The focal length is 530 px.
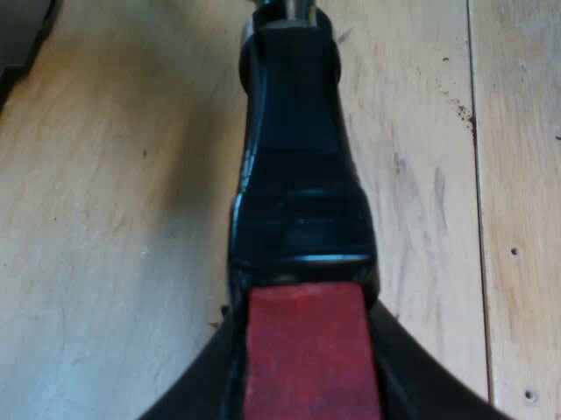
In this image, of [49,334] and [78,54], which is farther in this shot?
[78,54]

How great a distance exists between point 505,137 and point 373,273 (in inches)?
9.42

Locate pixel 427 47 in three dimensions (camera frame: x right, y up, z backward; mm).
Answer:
(85, 108, -328)

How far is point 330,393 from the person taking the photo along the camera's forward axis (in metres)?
0.08

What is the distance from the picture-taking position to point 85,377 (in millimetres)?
218

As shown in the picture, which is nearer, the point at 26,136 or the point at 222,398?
the point at 222,398

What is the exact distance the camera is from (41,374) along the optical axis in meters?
0.22

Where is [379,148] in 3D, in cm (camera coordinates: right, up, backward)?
(5.0, 4.1, -28.8)

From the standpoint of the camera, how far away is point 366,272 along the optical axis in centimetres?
9.1

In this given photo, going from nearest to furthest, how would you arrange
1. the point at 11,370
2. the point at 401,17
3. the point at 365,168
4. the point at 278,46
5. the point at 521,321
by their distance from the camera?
the point at 278,46, the point at 11,370, the point at 521,321, the point at 365,168, the point at 401,17

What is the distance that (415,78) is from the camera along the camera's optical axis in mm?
315

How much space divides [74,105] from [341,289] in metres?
0.24

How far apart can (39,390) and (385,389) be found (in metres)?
0.18

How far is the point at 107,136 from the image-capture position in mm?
275

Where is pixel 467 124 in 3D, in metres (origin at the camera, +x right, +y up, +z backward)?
(0.102, 0.056, -0.302)

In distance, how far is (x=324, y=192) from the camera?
0.321 feet

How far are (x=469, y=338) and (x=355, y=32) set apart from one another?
0.19 m

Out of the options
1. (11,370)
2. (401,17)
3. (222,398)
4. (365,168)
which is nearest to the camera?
(222,398)

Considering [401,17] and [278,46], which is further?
[401,17]

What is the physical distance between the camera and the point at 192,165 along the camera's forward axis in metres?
0.27

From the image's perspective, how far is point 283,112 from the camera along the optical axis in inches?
4.42

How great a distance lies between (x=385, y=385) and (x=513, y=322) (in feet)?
0.62

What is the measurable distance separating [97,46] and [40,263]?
134mm
